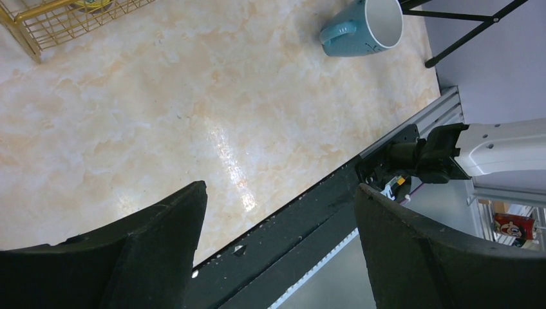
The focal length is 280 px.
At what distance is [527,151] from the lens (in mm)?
337

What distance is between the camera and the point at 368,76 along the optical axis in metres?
0.52

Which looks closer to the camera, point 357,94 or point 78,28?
point 78,28

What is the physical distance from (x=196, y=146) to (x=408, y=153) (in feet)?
1.19

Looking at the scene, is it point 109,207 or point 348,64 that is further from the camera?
point 348,64

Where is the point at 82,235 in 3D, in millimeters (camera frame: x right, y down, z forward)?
(-57, 24, 80)

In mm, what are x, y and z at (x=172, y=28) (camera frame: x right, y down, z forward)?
(-125, -149, 328)

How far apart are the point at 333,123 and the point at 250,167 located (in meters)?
0.17

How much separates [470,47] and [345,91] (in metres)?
0.38

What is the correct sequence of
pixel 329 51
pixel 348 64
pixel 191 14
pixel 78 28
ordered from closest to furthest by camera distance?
pixel 78 28
pixel 191 14
pixel 329 51
pixel 348 64

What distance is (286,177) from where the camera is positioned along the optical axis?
422mm

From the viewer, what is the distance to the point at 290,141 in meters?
0.42

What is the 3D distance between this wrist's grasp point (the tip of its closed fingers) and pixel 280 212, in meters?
0.28

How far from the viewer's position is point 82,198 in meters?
0.28

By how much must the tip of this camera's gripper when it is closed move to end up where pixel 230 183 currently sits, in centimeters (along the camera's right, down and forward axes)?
(-6.3, 1.9, 22.4)

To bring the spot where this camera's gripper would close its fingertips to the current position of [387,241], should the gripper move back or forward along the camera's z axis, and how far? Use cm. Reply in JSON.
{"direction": "back", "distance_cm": 4.6}

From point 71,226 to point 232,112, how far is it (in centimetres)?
21.8

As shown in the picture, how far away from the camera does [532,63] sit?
56.2 centimetres

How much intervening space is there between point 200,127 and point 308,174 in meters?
0.19

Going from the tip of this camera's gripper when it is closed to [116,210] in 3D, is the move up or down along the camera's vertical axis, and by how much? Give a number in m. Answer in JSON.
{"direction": "down", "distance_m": 0.041}

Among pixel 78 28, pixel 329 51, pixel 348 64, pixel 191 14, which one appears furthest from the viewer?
pixel 348 64

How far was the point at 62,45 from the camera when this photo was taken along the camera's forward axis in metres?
0.27

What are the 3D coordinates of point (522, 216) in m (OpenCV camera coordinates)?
(0.696, 0.176, 0.781)

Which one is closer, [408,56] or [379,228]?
[379,228]

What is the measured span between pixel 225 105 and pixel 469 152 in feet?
1.13

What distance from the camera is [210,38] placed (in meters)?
0.35

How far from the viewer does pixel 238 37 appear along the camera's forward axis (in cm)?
37.3
